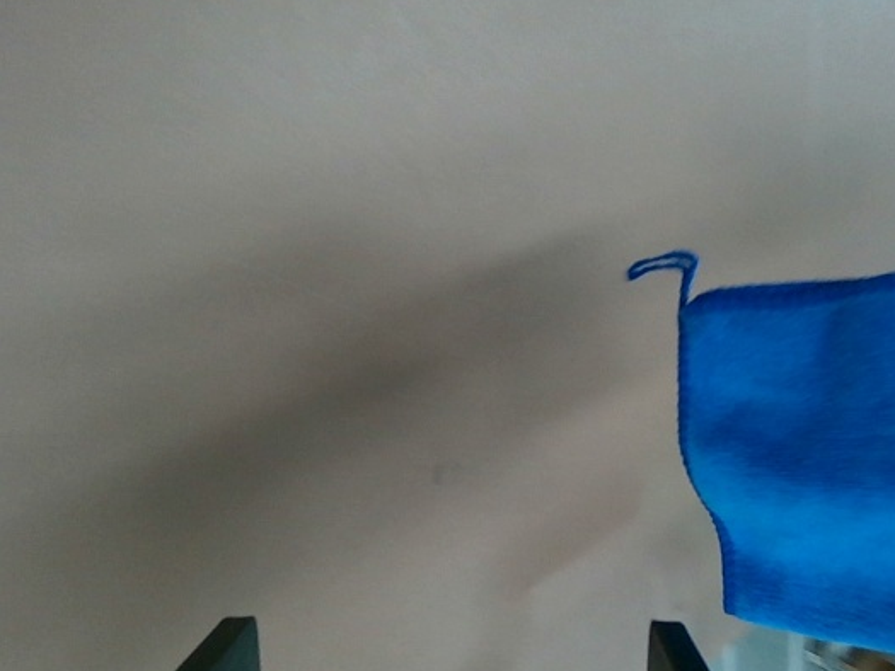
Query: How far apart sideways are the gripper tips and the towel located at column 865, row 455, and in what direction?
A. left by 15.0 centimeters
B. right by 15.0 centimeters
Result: B.
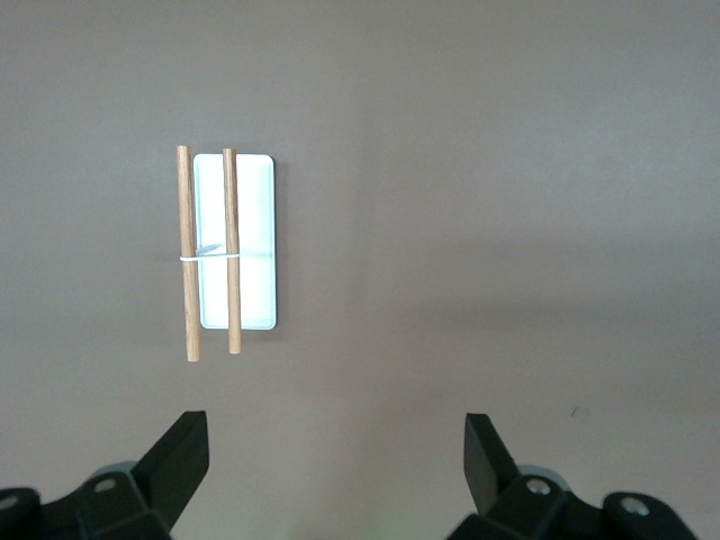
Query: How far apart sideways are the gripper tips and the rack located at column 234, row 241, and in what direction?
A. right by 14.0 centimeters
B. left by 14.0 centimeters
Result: B.
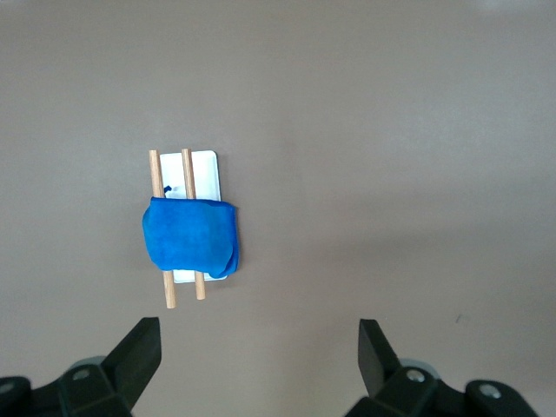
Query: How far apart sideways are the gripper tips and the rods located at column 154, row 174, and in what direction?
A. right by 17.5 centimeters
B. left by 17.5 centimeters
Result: B.
